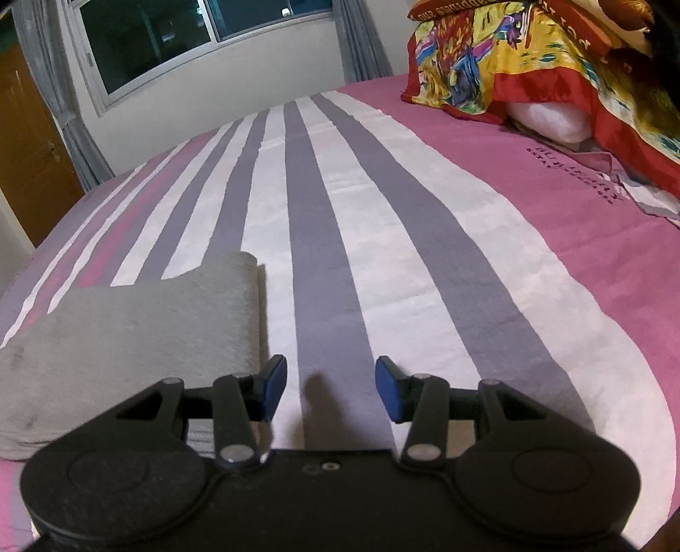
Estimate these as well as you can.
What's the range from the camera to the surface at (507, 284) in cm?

18.9 centimeters.

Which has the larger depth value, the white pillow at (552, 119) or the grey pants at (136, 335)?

The white pillow.

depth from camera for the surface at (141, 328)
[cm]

24.2 centimeters.

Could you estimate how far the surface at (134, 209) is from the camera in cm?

52.5 centimeters.

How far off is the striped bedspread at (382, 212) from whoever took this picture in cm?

28.3 centimeters.

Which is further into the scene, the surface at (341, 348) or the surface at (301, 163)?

The surface at (301, 163).

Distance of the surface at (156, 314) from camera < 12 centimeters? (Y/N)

N.

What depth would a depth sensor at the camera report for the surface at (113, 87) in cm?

130.7 centimeters.

